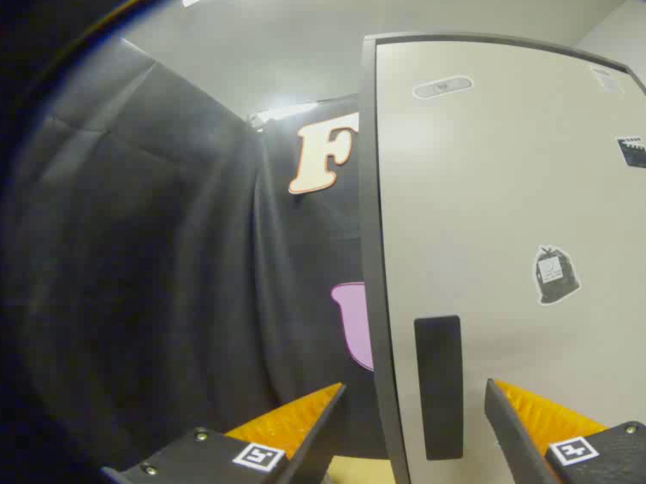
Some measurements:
depth reading for the shoe cabinet door near 531,213	17.2 centimeters
how much farther pixel 262,286 is than pixel 548,253	75.4 centimeters
relative depth pixel 300,318 wrt pixel 381,132	61.2 centimeters
depth of pixel 512,309	16.8 centimeters
